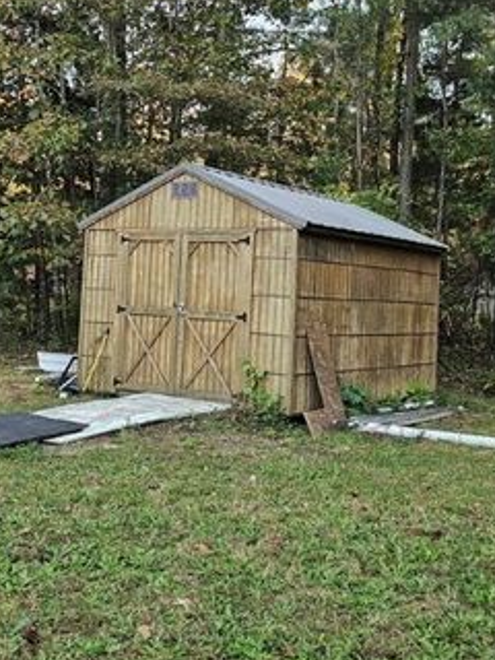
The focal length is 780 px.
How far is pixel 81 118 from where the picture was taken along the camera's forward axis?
13254mm

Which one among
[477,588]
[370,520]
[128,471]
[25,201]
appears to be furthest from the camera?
[25,201]

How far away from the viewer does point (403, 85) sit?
14504 mm

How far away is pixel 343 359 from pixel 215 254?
1810 millimetres

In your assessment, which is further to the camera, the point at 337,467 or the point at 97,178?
the point at 97,178

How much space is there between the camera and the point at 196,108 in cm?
1366

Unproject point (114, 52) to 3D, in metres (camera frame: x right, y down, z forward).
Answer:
(-2.32, -4.86, 13.45)

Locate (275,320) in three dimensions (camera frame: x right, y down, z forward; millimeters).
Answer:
(288, -106, 7990)

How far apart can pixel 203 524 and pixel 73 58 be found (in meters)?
10.7

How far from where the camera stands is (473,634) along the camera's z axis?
3139 mm

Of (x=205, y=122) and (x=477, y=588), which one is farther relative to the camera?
(x=205, y=122)

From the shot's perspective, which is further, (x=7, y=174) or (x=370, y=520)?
(x=7, y=174)

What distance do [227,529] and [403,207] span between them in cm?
906

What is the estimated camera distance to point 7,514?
457 centimetres

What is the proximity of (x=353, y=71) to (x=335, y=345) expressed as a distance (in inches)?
312

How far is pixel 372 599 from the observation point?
3459mm

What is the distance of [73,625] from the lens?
3181 mm

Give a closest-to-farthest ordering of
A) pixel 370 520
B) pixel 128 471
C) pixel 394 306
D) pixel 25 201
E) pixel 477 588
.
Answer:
pixel 477 588 < pixel 370 520 < pixel 128 471 < pixel 394 306 < pixel 25 201

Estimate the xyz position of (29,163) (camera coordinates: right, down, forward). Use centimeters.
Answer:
(-384, -295, 1380)

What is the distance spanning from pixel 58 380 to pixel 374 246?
14.0 feet

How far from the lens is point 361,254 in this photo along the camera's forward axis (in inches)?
348

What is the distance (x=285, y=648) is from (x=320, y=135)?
1258 cm

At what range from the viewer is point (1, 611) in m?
3.28
